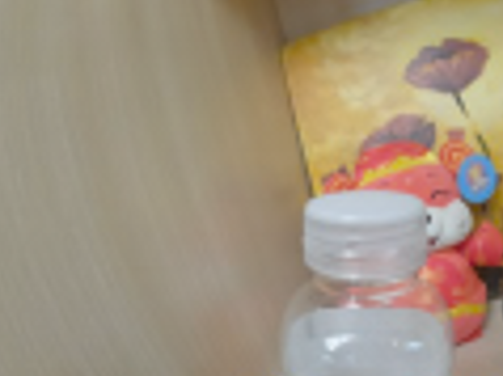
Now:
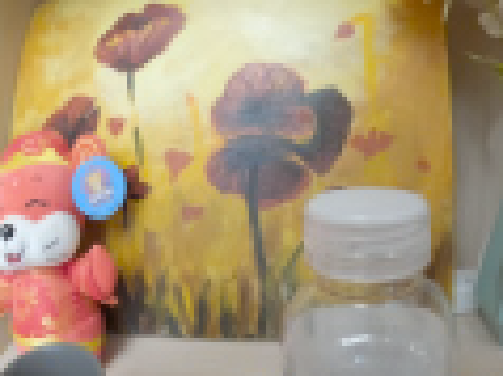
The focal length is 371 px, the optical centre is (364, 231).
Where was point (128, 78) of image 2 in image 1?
[456, 97]
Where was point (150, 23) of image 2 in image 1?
[456, 54]
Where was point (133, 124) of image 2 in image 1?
[473, 131]
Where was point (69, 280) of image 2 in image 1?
[464, 256]
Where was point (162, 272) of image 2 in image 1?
out of view
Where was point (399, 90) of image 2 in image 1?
out of view
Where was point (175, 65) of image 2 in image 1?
[495, 85]
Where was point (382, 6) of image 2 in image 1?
out of view
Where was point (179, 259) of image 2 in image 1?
out of view
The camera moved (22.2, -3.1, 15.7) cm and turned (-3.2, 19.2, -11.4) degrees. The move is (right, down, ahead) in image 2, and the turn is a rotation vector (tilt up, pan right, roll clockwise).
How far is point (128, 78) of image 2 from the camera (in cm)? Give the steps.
In image 1: (456, 97)
Lens distortion: too large to triangulate
Estimated depth: about 27.2 cm
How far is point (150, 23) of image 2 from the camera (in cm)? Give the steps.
In image 1: (456, 54)
Lens distortion: too large to triangulate
Estimated depth: about 26.6 cm
